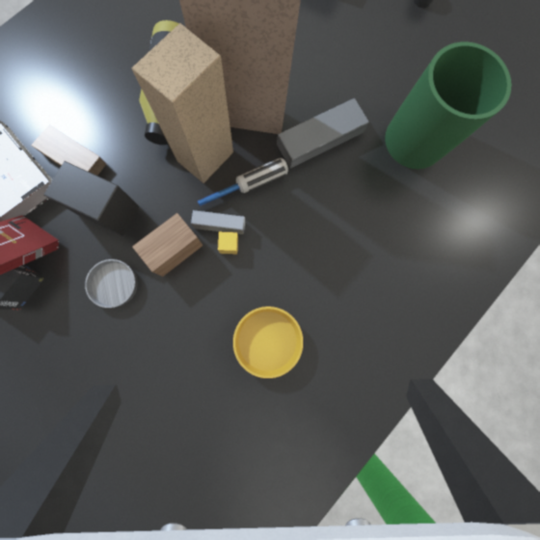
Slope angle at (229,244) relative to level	1 deg
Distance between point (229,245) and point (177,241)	63 millimetres
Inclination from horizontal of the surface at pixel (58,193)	0 deg
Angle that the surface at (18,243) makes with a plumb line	43 deg
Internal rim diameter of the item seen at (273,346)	79 millimetres
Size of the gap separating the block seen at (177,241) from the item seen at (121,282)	23 millimetres
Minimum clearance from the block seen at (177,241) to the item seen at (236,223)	5 millimetres
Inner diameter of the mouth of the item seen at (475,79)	81 millimetres
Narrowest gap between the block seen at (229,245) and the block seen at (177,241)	23 millimetres
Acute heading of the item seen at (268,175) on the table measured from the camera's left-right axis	26 deg
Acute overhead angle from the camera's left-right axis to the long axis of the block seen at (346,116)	28 deg
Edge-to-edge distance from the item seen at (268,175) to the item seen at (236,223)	11 millimetres
